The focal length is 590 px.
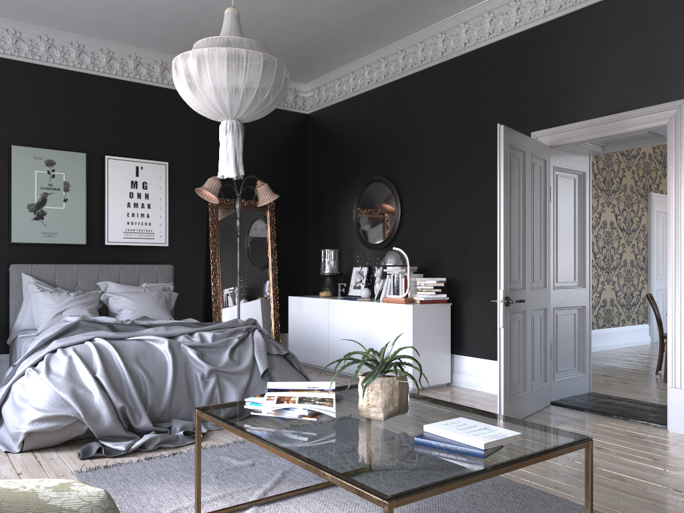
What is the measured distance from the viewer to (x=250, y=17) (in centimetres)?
626

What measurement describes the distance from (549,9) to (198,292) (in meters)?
5.15

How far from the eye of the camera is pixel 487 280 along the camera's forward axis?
601 centimetres

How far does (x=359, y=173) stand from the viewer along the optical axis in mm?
7722

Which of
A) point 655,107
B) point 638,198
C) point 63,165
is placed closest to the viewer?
point 655,107

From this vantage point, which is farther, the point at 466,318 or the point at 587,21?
the point at 466,318

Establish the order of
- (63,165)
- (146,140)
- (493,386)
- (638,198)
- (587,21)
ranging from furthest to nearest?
1. (638,198)
2. (146,140)
3. (63,165)
4. (493,386)
5. (587,21)

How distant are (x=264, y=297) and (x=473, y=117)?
3.68 metres

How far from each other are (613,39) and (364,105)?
3343 millimetres

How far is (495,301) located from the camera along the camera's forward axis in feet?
15.3

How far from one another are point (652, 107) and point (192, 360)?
13.7ft

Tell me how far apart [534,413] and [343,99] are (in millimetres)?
4840

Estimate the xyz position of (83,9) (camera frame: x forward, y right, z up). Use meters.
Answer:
(6.08, -2.65, 2.66)

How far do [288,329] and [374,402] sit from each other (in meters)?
5.31

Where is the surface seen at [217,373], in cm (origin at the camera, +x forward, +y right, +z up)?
(480, -101, -85)

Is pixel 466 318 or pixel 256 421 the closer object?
pixel 256 421

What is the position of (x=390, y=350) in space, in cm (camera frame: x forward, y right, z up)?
(275, 22, -38)

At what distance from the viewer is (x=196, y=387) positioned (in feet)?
15.4

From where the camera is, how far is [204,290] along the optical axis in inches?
305

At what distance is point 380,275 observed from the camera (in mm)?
6899

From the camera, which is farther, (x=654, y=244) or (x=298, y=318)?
(x=654, y=244)

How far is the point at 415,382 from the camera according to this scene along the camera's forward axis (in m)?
2.62

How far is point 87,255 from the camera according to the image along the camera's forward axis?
22.6ft
